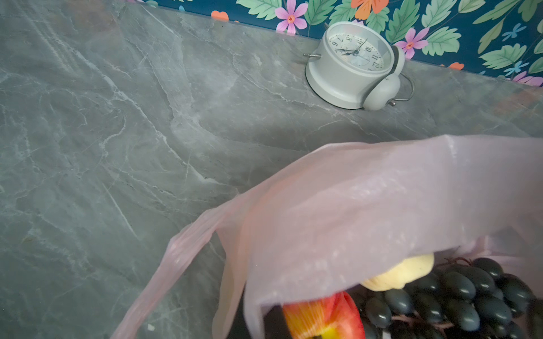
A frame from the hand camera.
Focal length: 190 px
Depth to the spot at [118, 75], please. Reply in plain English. It's about 24.5 centimeters away.
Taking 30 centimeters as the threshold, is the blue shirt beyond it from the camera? I can't tell, because I don't see any blue shirt.
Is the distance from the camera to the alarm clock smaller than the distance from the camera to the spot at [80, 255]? no
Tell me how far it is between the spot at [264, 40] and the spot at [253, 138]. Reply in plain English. Just about 18.9 centimeters.
